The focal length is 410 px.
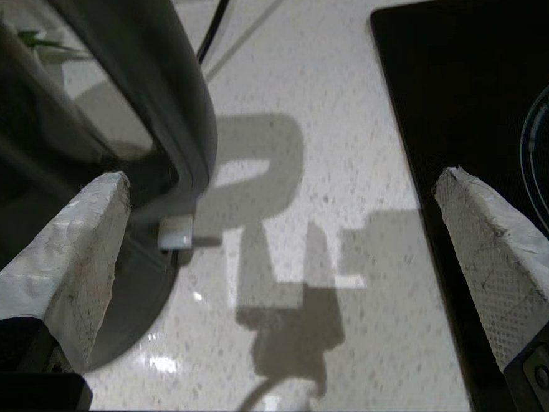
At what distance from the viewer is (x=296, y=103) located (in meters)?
0.30

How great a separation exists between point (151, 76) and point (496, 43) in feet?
0.94

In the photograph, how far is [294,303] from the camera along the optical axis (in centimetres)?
23.8

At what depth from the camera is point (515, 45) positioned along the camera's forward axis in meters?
0.30

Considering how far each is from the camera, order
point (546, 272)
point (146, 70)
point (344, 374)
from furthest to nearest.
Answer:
point (344, 374), point (146, 70), point (546, 272)

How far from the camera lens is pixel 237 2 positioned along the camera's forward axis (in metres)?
0.34

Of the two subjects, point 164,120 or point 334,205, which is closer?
point 164,120

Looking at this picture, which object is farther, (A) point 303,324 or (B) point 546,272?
(A) point 303,324

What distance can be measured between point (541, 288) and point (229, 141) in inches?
9.33

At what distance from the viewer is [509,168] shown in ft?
0.84

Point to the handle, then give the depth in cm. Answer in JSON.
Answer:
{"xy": [166, 87], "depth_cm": 11.0}

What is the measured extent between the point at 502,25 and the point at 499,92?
0.06 meters

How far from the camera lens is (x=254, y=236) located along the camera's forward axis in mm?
258

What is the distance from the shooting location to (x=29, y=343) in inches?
2.52

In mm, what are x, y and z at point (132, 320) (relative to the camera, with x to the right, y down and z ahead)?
(-81, 66, 227)

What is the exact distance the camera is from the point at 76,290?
0.264ft

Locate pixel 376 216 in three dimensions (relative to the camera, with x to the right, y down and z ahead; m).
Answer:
(0.062, 0.007, 0.255)

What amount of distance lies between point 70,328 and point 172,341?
0.17 m
